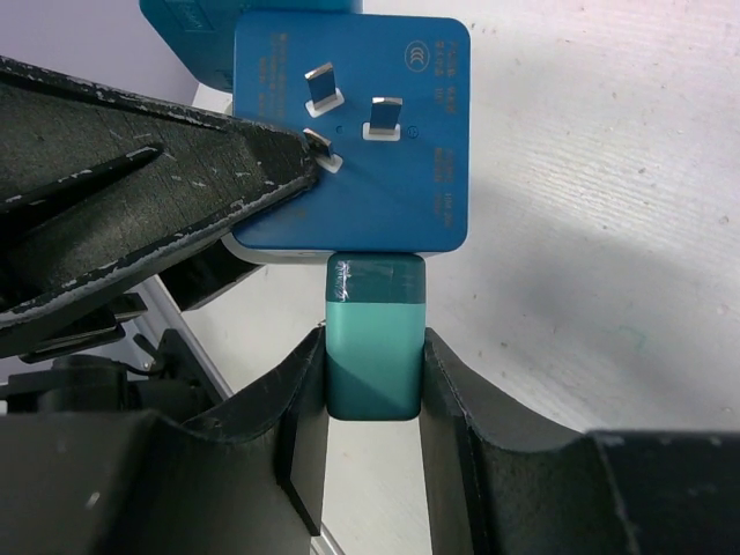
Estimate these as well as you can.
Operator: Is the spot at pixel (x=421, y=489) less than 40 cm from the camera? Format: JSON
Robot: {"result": true}
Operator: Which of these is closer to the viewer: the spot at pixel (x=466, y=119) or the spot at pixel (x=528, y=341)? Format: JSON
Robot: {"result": "spot at pixel (x=466, y=119)"}
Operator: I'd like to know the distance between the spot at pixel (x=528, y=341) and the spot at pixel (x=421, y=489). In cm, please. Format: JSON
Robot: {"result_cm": 11.4}
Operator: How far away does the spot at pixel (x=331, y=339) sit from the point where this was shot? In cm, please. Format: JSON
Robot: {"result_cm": 12.0}
